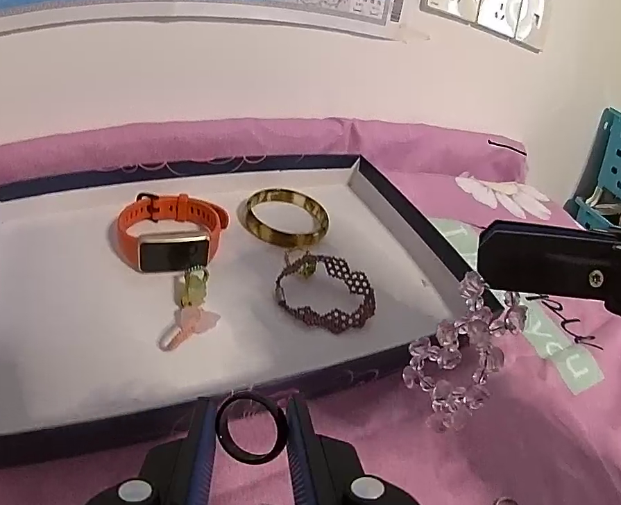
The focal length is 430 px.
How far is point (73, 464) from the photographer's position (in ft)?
0.48

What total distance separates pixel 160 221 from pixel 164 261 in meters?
0.05

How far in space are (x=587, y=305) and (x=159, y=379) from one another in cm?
36.8

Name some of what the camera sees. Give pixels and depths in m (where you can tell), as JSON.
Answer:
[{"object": "black ring", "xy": [251, 431]}, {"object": "pink-green charm", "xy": [190, 315], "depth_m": 0.216}, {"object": "clear pink bead bracelet", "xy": [456, 363]}, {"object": "purple beaded bracelet", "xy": [331, 304]}, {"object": "amber bangle", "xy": [286, 217]}, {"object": "orange smartwatch", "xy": [171, 236], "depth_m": 0.233}]

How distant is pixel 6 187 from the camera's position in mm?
231

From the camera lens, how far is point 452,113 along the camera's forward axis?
51.1 centimetres

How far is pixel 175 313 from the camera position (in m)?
0.22

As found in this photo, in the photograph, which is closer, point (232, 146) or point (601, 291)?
point (601, 291)

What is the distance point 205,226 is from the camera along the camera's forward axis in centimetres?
28.0

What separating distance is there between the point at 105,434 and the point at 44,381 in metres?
0.05

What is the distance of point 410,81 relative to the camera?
1.478 ft

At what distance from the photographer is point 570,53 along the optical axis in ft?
1.81

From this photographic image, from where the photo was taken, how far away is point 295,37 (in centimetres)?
35.9

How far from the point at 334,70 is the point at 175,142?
0.17 m

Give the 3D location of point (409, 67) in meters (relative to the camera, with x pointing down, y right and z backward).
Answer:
(-0.207, 0.114, -0.439)

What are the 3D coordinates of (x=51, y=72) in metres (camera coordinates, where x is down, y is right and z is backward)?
(-0.149, -0.195, -0.269)

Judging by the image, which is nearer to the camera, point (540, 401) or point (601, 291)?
point (601, 291)

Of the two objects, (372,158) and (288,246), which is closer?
(288,246)
